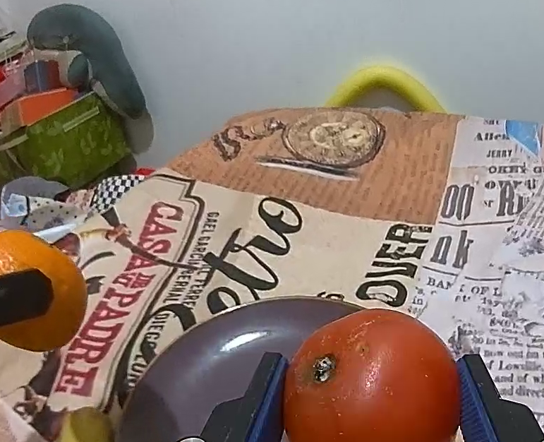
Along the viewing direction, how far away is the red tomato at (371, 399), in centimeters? Approx. 8.8 centimeters.
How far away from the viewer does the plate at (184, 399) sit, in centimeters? Approx. 25.5 centimeters.
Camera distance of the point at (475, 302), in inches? Approx. 11.8 inches.
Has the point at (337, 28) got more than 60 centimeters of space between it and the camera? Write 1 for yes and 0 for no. 1
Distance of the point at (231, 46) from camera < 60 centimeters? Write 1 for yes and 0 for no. 0
